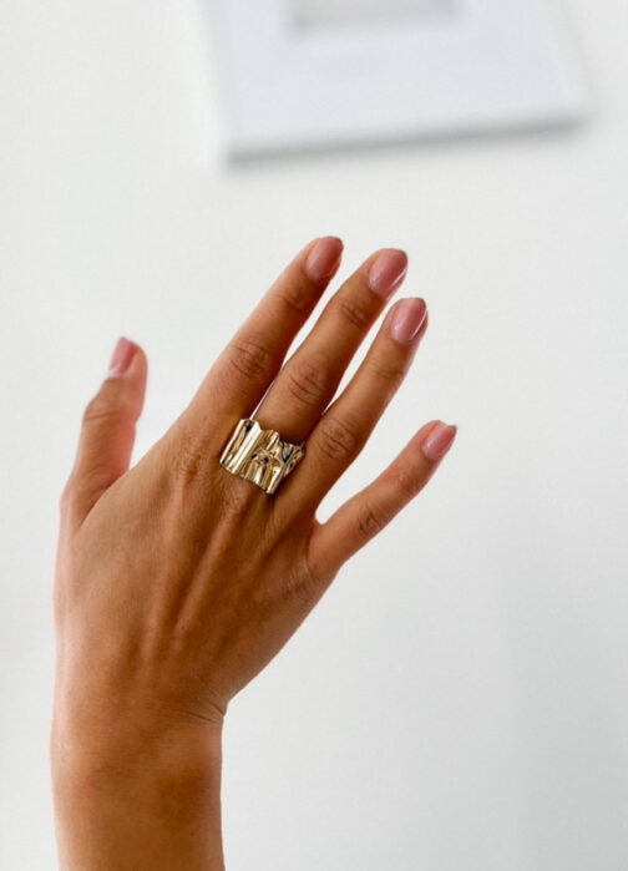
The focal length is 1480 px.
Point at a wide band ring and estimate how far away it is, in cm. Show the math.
Position in the image: (259, 455)
Edge pixels: (227, 442), (293, 467)
Apparent size = sqrt((293 - 227)**2 + (467 - 442)**2) = 71 px
Physical size ~ 2.4 cm
Distance from the camera = focal length * physical size / apparent size = 1480 * 2.4 / 71 = 50.0 cm
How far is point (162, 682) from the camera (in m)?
0.49
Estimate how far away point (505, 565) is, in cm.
60.5
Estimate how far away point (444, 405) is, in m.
0.64
